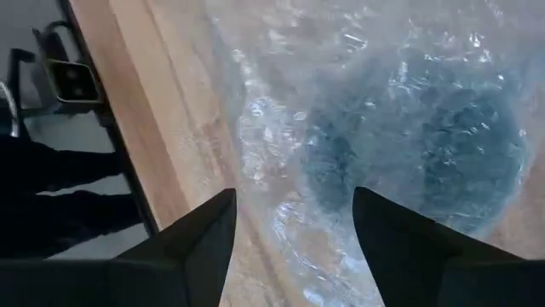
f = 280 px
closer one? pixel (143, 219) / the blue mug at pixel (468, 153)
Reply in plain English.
Measured from the camera, the closer of pixel (143, 219) and the blue mug at pixel (468, 153) is the blue mug at pixel (468, 153).
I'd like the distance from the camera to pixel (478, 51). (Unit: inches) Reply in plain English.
Looking through the camera, pixel (478, 51) is about 7.2 inches away.
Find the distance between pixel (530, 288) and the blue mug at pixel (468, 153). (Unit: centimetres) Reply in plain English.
distance from pixel (530, 288) to the blue mug at pixel (468, 153) is roughly 18.1 centimetres
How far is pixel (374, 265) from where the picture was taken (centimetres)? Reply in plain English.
Seen from the camera, pixel (374, 265) lies at a depth of 8.8 centimetres.
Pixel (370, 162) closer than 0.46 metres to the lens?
yes
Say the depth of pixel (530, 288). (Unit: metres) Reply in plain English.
From where the picture was taken, pixel (530, 288) is about 0.042 metres away.
